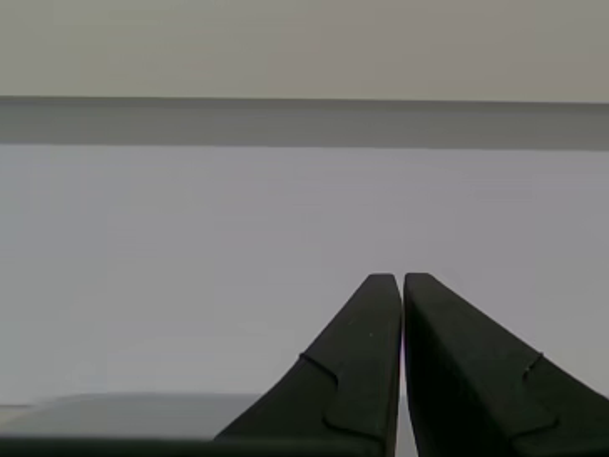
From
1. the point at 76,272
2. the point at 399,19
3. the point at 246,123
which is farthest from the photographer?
the point at 76,272

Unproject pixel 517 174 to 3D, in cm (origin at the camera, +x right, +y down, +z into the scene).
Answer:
(17.2, -4.3, 52.0)

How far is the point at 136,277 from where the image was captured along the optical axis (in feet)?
1.864

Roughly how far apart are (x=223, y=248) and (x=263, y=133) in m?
0.106

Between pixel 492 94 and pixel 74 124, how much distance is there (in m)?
0.319

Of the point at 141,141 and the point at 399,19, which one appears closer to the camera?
the point at 399,19

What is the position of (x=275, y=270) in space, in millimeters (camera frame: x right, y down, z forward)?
(-25, 35, 560)

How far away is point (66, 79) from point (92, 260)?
6.59 inches

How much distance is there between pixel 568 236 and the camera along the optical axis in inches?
21.22

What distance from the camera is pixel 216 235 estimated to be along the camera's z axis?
55.0 cm

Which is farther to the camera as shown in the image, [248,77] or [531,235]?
[531,235]

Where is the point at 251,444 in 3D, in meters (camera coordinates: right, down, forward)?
(-0.003, 0.011, 0.035)

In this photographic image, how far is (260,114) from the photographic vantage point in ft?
1.671

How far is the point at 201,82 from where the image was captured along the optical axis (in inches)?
17.98

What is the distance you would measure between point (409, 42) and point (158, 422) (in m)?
0.382

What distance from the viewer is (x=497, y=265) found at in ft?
1.807

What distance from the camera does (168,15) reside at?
1.446 feet

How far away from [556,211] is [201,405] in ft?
1.157

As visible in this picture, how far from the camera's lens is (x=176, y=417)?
0.589 metres

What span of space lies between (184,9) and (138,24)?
0.034 metres

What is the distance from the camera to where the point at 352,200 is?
20.98 inches

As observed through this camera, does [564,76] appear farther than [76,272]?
No

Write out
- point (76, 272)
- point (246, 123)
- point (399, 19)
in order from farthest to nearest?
point (76, 272) → point (246, 123) → point (399, 19)
